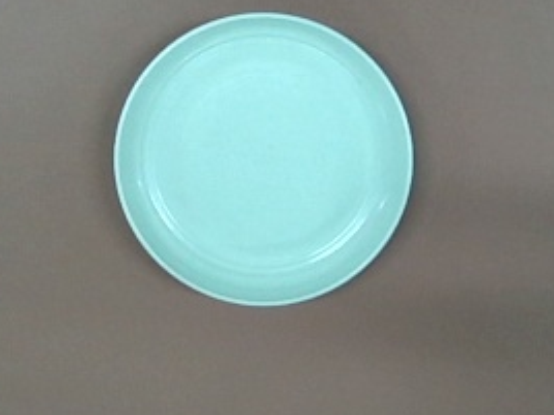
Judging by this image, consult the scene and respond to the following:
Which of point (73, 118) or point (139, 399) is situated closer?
point (73, 118)

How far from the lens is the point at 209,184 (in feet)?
1.829

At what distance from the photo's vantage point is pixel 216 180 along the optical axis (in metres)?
0.557

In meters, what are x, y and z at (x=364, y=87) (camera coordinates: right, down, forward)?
(0.059, -0.081, 0.535)

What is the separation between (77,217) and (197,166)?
0.094 metres

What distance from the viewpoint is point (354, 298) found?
58.1 centimetres

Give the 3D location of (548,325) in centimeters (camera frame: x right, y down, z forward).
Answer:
(20.0, 8.6, 58.4)

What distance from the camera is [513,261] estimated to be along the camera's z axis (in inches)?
22.59

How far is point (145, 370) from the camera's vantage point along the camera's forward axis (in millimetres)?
594

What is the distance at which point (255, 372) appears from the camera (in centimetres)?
59.3

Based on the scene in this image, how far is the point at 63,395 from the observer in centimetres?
59.8

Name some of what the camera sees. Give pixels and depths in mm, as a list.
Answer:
- green plate (263, 162): 554 mm

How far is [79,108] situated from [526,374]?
0.376 metres

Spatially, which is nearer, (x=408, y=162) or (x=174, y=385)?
(x=408, y=162)

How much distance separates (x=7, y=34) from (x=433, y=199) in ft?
1.031

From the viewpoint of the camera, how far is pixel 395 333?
58.6cm

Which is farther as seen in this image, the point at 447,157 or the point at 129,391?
the point at 129,391

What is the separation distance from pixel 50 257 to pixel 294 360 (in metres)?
0.191
